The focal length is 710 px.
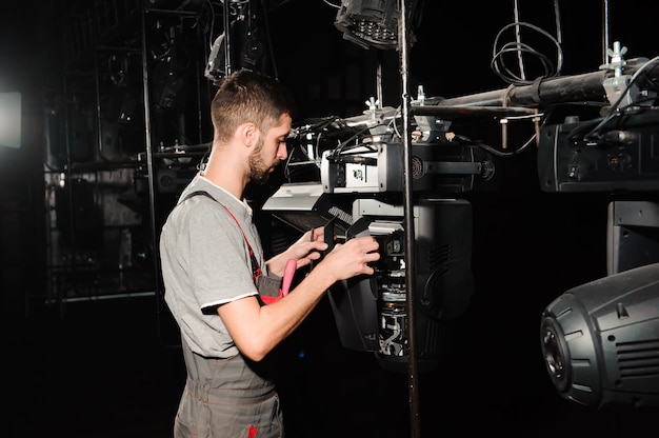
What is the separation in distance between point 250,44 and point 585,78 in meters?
1.97

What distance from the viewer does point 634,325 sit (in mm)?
1315

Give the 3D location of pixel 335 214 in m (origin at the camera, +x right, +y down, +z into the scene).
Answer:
(0.02, -0.02, 2.80)

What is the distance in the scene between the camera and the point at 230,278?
1670mm

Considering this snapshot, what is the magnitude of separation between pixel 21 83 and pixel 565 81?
6.77 meters

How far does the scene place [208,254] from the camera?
1690 millimetres

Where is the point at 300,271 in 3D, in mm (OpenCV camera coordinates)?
(-132, 238, 3229)

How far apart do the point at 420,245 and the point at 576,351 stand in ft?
3.23

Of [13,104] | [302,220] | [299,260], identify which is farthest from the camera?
[13,104]

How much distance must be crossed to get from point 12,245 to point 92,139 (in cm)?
231

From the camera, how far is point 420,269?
2301 millimetres

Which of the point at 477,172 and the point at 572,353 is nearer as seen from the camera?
the point at 572,353

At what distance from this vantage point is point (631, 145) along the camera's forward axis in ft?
4.57

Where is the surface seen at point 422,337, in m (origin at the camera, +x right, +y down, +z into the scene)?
(0.32, 0.40, 2.41)

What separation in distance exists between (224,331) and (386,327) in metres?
0.80

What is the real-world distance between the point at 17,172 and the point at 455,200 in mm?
6101

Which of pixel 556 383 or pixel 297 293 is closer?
pixel 556 383

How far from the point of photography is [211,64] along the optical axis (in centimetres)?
357

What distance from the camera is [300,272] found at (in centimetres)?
328

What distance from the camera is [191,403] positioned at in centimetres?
195

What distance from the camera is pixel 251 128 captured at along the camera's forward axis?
189 centimetres

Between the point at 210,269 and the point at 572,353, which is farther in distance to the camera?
the point at 210,269

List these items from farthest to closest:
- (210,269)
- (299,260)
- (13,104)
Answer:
(13,104)
(299,260)
(210,269)
